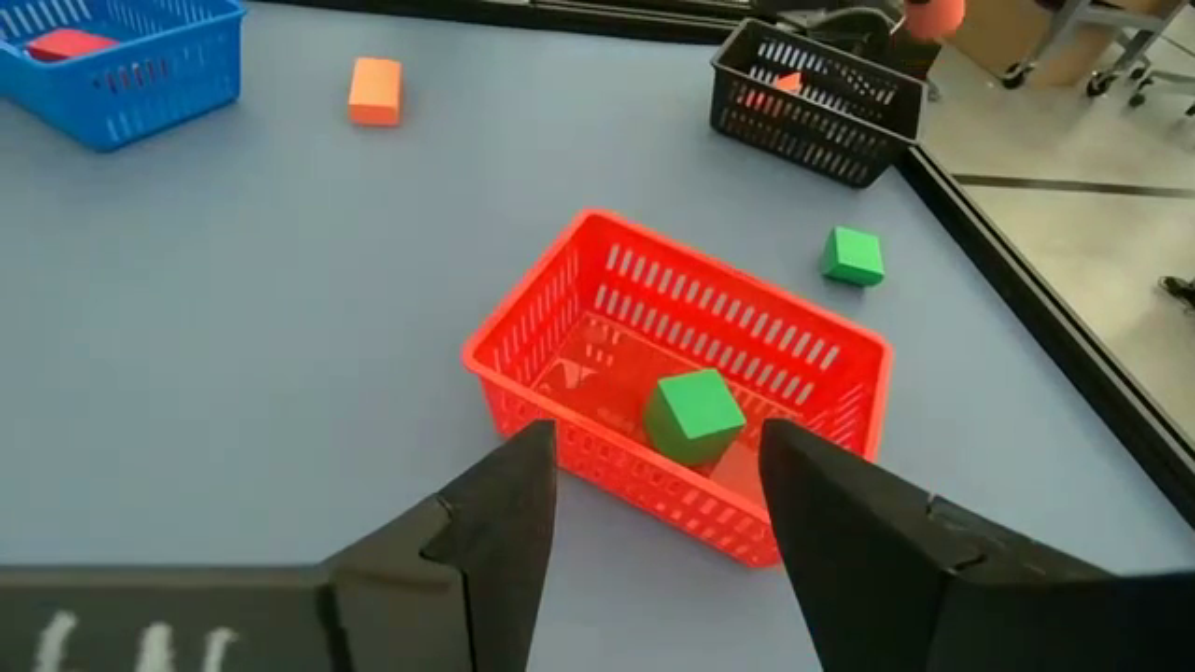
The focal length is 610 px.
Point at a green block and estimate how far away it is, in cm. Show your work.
Pixel: (695, 420)
Edges: (672, 377), (713, 459)
Size in pixels = sqrt((713 - 672)**2 + (459 - 377)**2) = 92 px
Actual size ~ 4.0 cm
Depth = focal length * actual size / size in pixels = 610 * 4.0 / 92 = 26.5 cm
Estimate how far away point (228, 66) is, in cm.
35.1
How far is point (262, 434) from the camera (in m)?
0.241
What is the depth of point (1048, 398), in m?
0.343
